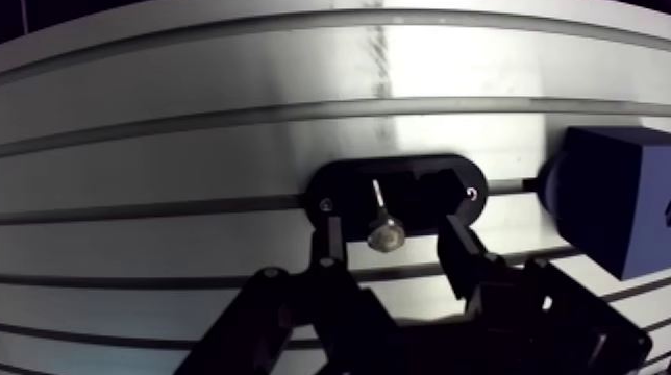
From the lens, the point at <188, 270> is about 23.2 centimetres away.
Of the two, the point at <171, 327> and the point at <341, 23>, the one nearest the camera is the point at <341, 23>.
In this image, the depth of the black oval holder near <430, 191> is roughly 21.1 centimetres.
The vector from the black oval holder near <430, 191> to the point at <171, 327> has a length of 19.0 centimetres.
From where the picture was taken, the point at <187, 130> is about 21.3 centimetres away.
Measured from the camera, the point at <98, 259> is 22.8 centimetres away.
